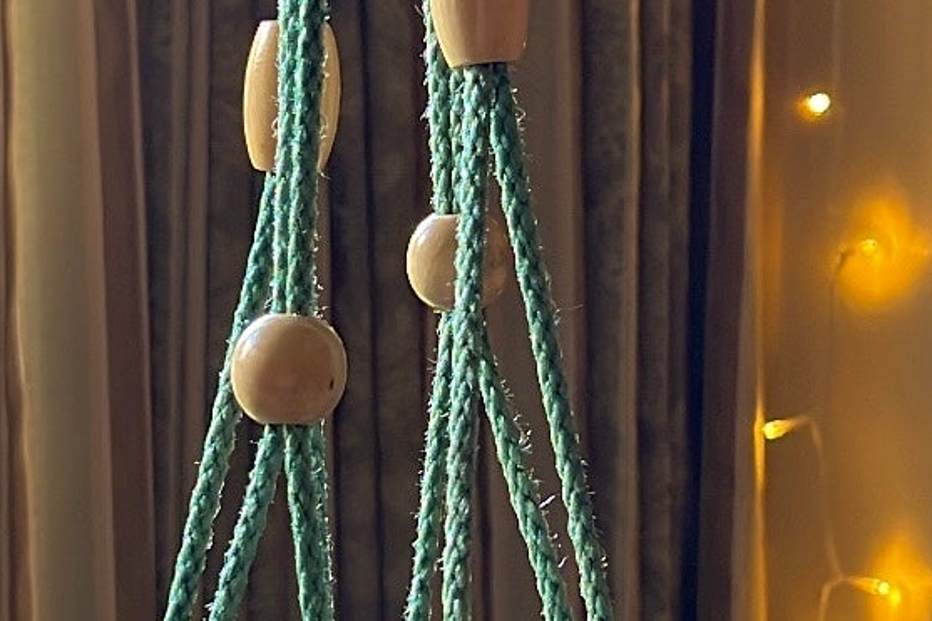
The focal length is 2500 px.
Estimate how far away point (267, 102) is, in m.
0.664
